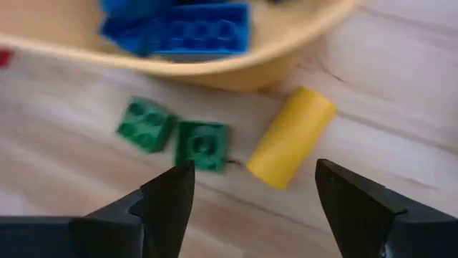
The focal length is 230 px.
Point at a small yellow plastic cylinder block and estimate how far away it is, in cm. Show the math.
Position in the image: (292, 137)
Edge pixels: (262, 180), (320, 94)
Size in the image = √((320 − 262)² + (180 − 94)²) = 104 px
Physical size ≈ 6.2 cm
Depth = focal length × physical size / size in the image = 230 × 6.2 / 104 = 13.7 cm
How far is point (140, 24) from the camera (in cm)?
15.3
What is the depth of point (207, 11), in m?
0.146
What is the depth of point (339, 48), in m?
0.159
